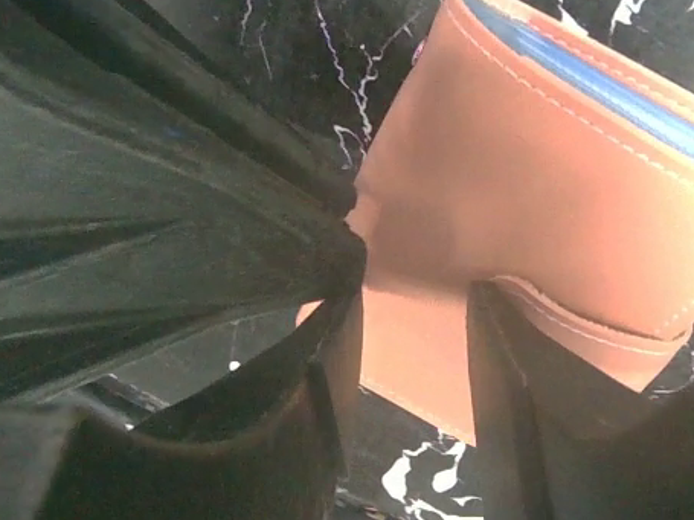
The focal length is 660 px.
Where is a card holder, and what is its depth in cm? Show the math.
Location: (559, 180)
Opposite edges: (366, 156), (692, 327)
Apparent size = sqrt((692 - 366)^2 + (327 - 156)^2) = 368 px
Real size: about 7.2 cm
Depth = focal length * real size / apparent size = 660 * 7.2 / 368 = 12.9 cm
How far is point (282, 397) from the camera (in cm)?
8.1
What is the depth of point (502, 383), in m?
0.09
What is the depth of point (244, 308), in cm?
11.9
